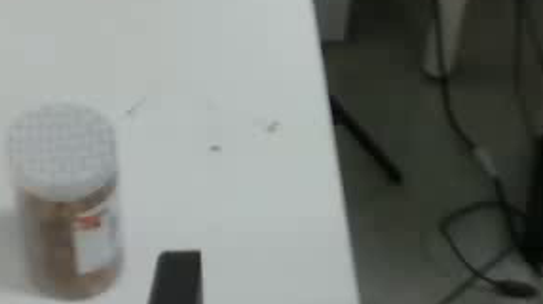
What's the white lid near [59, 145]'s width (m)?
Something like 0.060 meters.
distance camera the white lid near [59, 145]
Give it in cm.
It's 66.0 centimeters away.
